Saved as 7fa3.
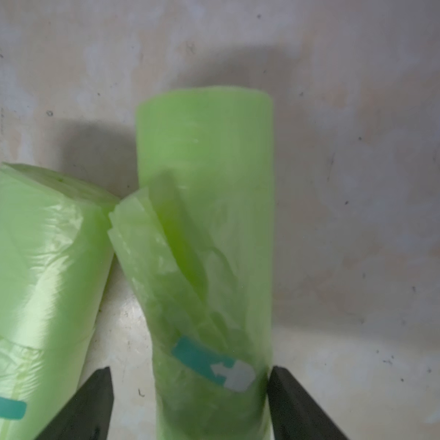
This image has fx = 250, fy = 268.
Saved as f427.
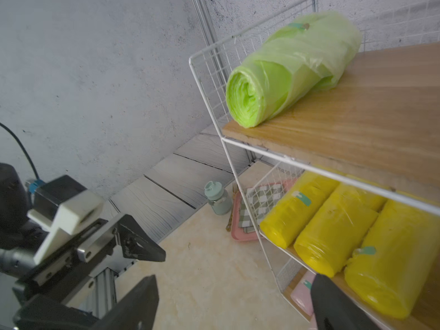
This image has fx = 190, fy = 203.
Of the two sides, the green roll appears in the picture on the right.
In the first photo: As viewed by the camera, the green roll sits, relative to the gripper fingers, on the left.
